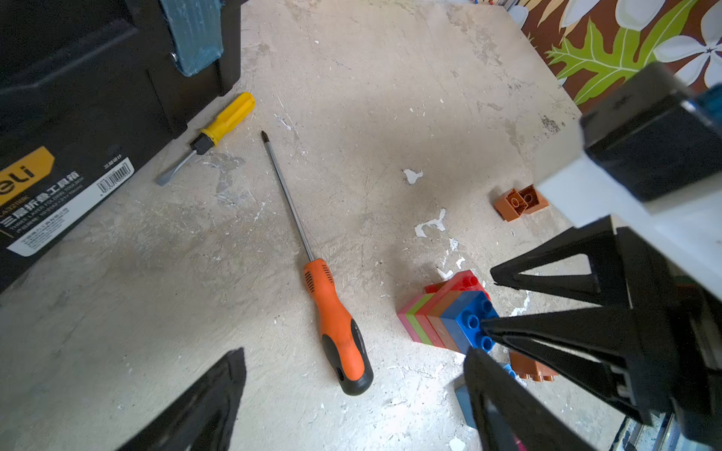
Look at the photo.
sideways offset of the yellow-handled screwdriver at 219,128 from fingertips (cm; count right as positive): -13.8
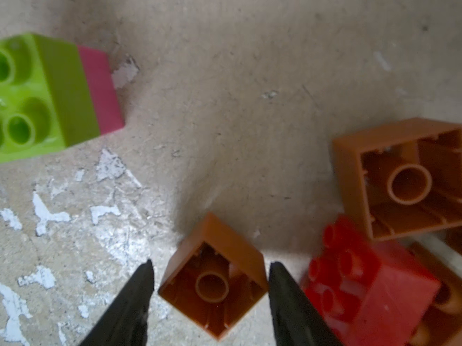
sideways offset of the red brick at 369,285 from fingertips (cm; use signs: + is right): 5.2
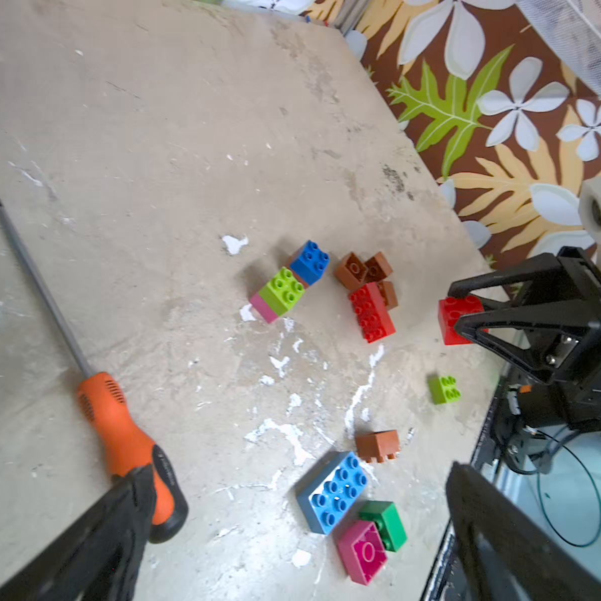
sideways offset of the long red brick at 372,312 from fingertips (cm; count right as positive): 8.1
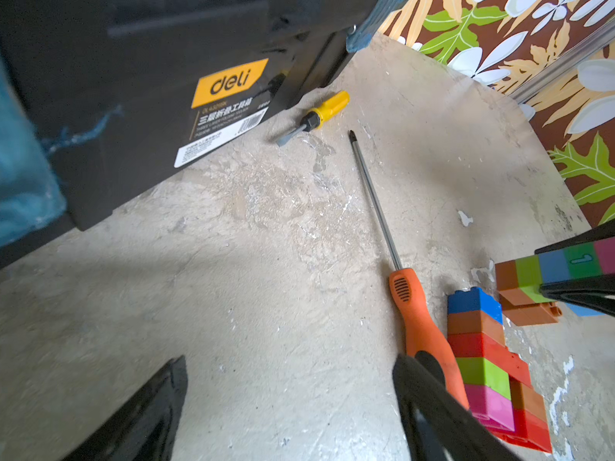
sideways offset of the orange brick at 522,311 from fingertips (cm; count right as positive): 25.0
